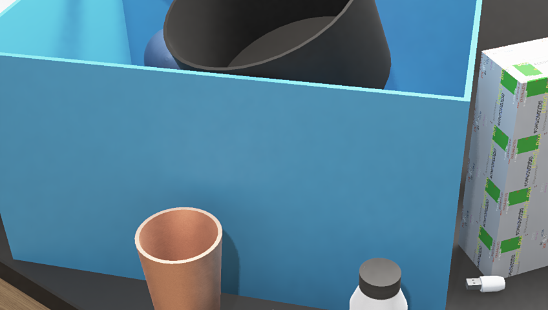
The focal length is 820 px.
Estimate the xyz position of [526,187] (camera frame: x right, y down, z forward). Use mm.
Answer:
(208, 27, 673)

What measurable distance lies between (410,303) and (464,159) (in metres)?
0.254

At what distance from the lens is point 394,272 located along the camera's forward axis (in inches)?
23.01

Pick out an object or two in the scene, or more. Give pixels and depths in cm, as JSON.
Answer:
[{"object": "plug", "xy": [486, 283], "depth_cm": 70.7}]

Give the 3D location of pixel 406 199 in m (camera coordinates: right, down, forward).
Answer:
(0.100, 0.033, 0.617)

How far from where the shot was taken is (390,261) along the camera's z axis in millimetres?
594

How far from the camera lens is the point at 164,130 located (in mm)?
638

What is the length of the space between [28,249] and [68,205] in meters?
0.081

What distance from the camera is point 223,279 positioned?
2.348 ft

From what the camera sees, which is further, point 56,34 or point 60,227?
point 56,34

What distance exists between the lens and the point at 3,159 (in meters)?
0.701

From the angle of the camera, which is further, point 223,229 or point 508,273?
point 508,273

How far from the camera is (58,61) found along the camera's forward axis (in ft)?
2.056

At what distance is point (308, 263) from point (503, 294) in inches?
6.99

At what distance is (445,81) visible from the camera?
88.4cm

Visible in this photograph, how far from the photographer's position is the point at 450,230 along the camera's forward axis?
62.3 centimetres

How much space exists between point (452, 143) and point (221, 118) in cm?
17.2

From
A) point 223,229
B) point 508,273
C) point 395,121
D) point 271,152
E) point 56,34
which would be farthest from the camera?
point 56,34
